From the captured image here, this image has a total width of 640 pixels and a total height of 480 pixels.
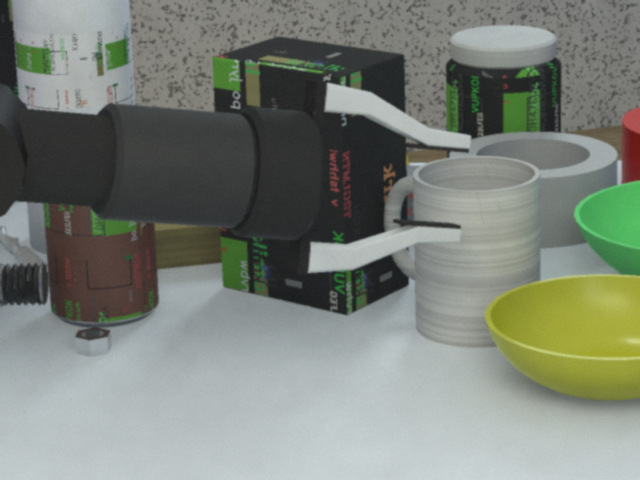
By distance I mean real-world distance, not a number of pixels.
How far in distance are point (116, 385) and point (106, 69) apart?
26.8 centimetres

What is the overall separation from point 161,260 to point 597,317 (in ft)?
1.008

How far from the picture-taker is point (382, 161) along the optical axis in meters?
1.356

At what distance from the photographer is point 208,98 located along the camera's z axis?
440.6cm

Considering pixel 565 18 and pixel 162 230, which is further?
pixel 565 18

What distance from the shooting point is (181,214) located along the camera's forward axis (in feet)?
3.820

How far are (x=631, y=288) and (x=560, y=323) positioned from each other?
0.152 ft

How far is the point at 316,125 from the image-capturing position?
1.199m

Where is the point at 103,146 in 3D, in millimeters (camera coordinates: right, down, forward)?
(-110, -48, 1142)

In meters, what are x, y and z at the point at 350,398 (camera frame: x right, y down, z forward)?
(0.017, 0.087, 1.229)

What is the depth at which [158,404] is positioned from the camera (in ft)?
4.034

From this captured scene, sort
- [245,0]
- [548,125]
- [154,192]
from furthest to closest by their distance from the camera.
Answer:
[245,0] > [548,125] > [154,192]

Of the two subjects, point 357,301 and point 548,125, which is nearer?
point 357,301

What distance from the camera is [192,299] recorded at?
54.76 inches

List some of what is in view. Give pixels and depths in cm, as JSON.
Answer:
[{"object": "jar", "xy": [503, 81], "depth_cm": 155.4}]

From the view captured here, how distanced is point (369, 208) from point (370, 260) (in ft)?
0.442

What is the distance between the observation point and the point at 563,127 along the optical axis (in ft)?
15.360

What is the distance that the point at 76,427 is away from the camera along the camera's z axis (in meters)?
1.202
